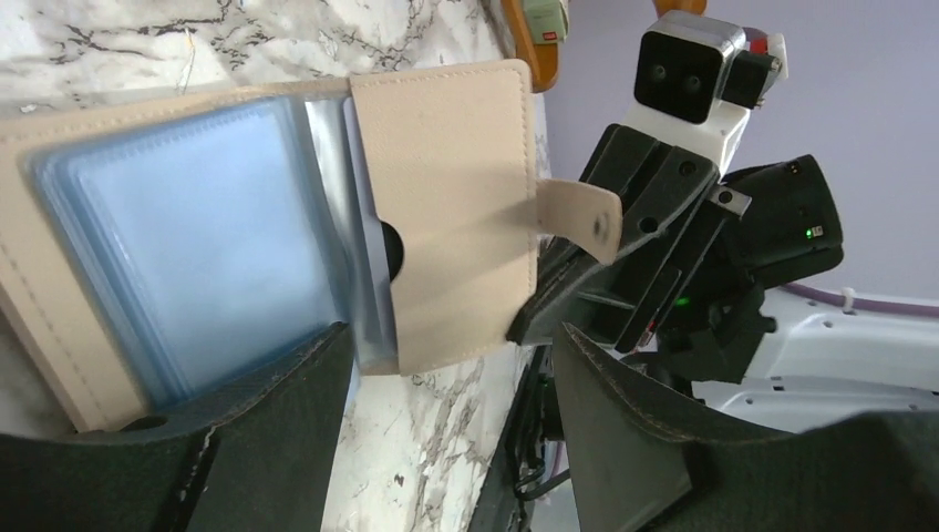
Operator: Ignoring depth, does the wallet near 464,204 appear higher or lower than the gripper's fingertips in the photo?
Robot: Higher
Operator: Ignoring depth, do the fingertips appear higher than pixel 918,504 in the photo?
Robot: Yes
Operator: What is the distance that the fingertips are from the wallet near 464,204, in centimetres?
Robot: About 4.1 centimetres
